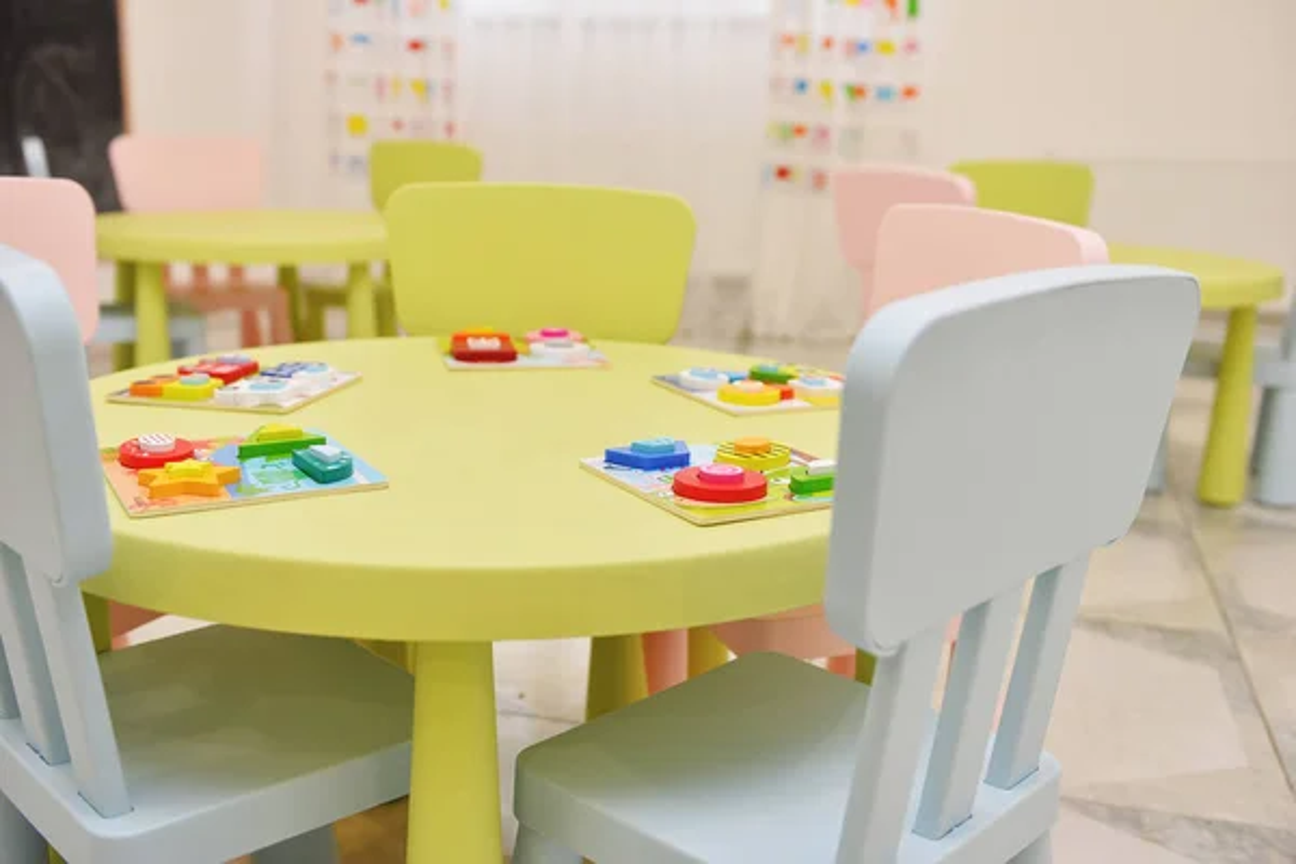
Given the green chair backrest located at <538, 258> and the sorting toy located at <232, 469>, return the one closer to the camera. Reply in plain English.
Of the sorting toy located at <232, 469> and the green chair backrest located at <538, 258>, the one nearer the lens is the sorting toy.
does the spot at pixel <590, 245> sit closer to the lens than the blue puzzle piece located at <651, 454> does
No
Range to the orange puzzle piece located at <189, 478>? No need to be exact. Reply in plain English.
The orange puzzle piece located at <189, 478> is at a depth of 1.5 meters.
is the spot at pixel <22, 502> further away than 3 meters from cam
No
